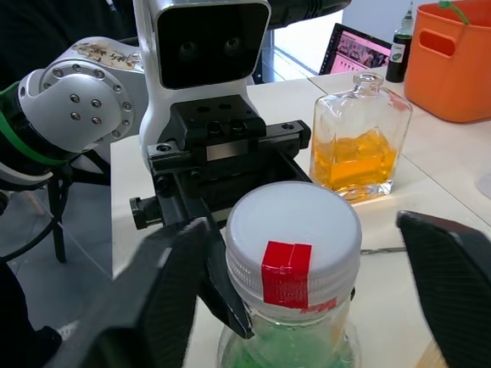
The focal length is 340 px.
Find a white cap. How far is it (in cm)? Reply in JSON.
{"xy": [293, 222], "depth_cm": 8.5}
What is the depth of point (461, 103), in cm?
51.7
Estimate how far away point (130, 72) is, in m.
0.21
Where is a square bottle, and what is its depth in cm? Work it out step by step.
Pixel: (356, 153)
Edge pixels: (313, 124), (401, 148)
Apparent size = sqrt((401 - 313)^2 + (148 - 124)^2) = 91 px
Physical size ≈ 9.9 cm
Distance from the camera = focal length * physical size / apparent size = 340 * 9.9 / 91 = 37.0 cm
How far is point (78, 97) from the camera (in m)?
0.20
